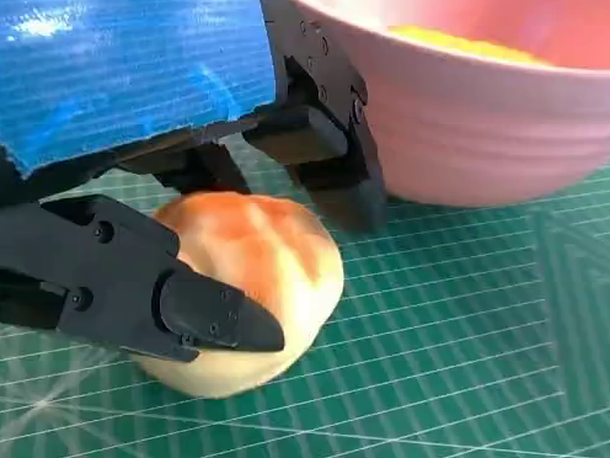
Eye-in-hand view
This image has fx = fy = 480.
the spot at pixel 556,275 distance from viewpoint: 21.6 cm.
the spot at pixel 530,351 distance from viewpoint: 18.3 cm.
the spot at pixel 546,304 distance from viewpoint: 20.2 cm.
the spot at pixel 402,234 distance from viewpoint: 22.2 cm.
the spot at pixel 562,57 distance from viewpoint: 26.7 cm.
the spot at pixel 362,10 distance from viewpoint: 28.3 cm.
